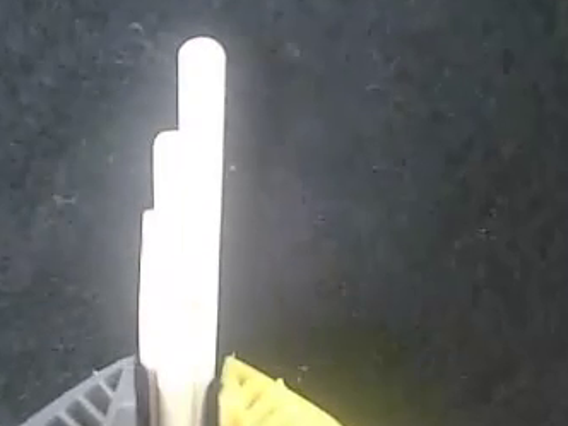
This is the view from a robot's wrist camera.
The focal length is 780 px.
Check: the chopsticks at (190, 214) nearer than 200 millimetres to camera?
Yes
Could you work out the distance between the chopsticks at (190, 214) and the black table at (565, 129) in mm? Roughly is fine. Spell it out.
Sixty-four millimetres
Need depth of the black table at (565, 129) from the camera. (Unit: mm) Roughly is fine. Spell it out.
One hundred thirty-four millimetres
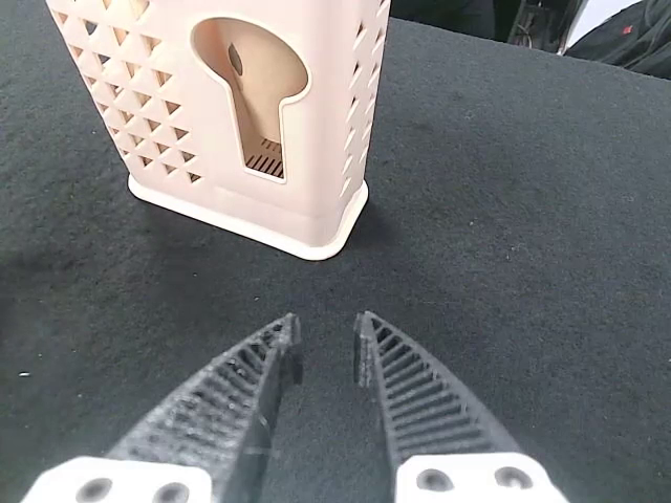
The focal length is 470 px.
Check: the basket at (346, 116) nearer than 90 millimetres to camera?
No
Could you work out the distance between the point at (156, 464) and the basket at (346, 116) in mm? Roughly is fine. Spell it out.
One hundred sixty-three millimetres
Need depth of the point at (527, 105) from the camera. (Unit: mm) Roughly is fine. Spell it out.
Three hundred fifty-eight millimetres
